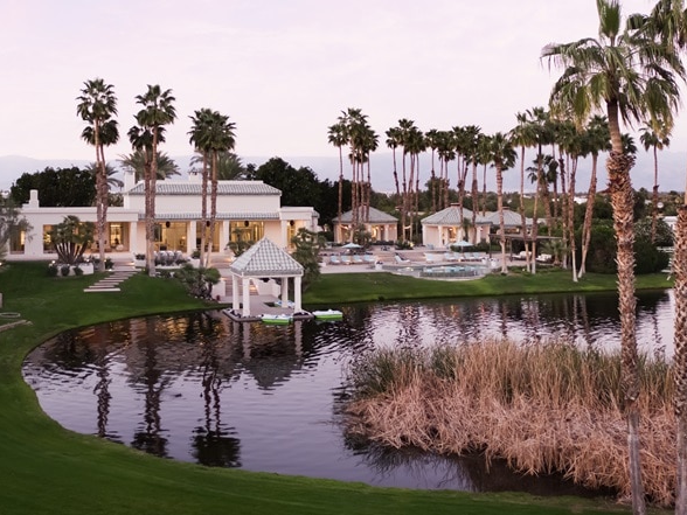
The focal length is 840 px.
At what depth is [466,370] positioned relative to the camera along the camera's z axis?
25.2m

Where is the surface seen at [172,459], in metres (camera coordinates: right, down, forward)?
(-4.51, 5.33, 22.11)

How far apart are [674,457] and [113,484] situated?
12.4m

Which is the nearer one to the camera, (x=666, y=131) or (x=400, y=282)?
(x=666, y=131)

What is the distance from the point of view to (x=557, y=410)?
22450 millimetres

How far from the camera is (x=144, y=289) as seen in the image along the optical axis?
5637 cm

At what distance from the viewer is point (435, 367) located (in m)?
27.2

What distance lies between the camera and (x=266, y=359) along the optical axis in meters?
36.5

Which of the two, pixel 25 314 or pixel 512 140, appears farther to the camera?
pixel 512 140

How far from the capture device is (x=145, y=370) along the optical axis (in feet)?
112

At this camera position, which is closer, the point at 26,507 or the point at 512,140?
the point at 26,507

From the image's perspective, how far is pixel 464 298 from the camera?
60445mm

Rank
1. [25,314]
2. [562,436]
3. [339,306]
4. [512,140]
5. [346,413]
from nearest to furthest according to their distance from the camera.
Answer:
1. [562,436]
2. [346,413]
3. [25,314]
4. [339,306]
5. [512,140]

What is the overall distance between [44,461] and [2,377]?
13211 mm

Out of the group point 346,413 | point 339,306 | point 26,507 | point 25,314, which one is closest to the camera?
point 26,507

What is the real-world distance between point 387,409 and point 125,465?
7841 mm

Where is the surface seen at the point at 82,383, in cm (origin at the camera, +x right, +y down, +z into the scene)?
(-992, 479, 3175)

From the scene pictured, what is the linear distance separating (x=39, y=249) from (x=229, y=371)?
45374 millimetres

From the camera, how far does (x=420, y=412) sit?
24258 millimetres

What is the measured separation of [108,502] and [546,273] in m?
56.6

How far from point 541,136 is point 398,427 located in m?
49.8

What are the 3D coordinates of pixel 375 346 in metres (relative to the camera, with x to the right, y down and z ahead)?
(1.49, 4.12, 39.26)

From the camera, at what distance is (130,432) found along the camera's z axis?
81.4 feet
